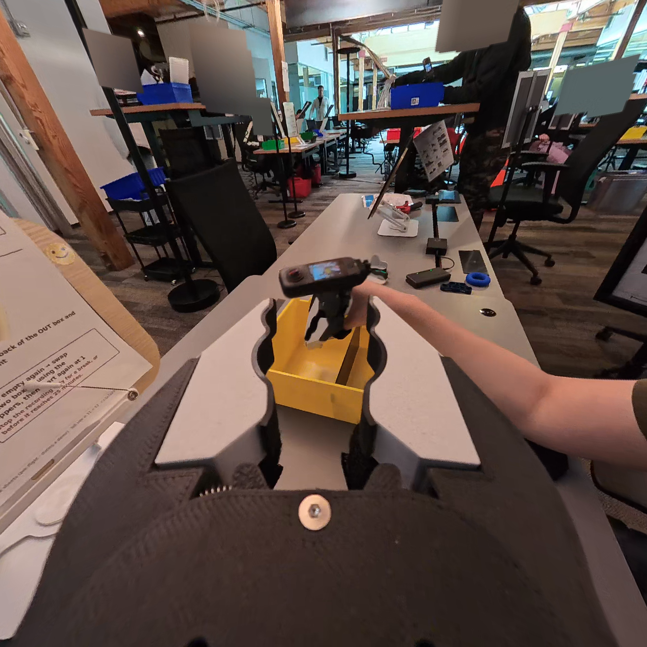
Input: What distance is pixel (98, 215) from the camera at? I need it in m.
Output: Depth: 2.401 metres.
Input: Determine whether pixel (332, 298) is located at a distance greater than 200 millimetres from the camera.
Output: Yep.
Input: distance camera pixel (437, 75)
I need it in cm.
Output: Looks like 173.0 centimetres.
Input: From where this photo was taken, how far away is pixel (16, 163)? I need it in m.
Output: Its depth is about 3.182 metres.
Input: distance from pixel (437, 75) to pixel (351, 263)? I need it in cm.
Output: roughly 212.4 centimetres
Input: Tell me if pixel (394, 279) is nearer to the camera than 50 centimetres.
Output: Nope.
